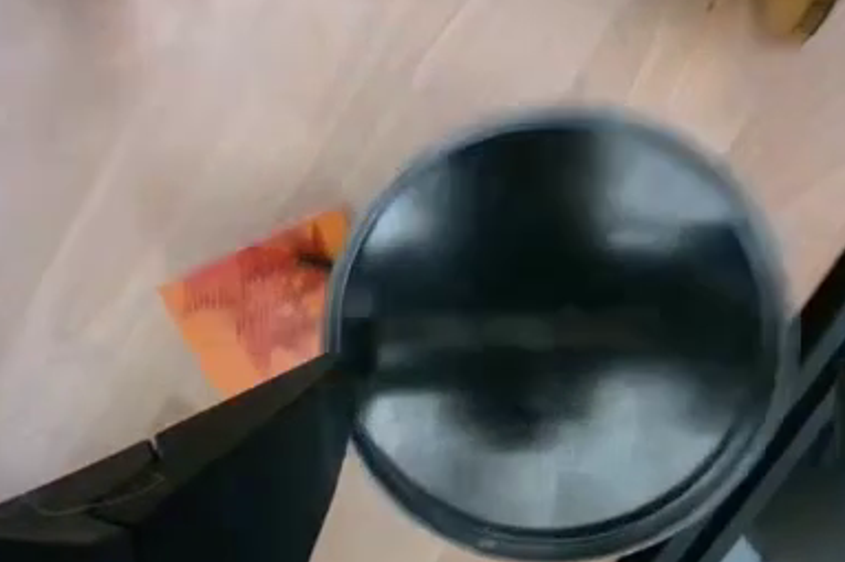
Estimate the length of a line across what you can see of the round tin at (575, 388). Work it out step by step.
Real size ≈ 7.8 cm
Edges: (502, 125), (622, 553)
Apparent size = √((622 − 502)² + (553 − 125)²) = 445 px
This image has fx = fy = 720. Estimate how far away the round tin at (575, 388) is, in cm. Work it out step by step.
Depth = focal length × real size ÷ apparent size = 720 × 7.8 ÷ 445 = 12.6 cm
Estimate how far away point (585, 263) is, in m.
0.12
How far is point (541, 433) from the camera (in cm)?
12.3
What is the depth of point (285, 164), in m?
0.20
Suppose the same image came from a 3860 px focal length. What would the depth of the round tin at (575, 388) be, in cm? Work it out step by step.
Depth = focal length × real size ÷ apparent size = 3860 × 7.8 ÷ 445 = 67.7 cm
